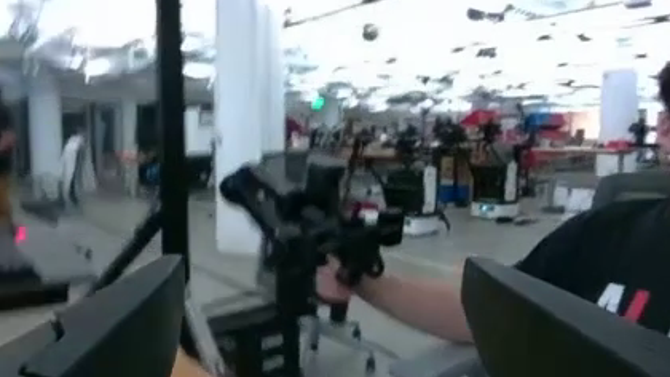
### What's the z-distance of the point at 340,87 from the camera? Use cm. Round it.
465cm

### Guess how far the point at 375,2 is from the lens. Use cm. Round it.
441cm

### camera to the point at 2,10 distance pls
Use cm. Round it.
349cm

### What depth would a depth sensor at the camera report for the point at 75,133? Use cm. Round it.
391cm

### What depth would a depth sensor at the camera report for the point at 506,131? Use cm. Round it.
456cm

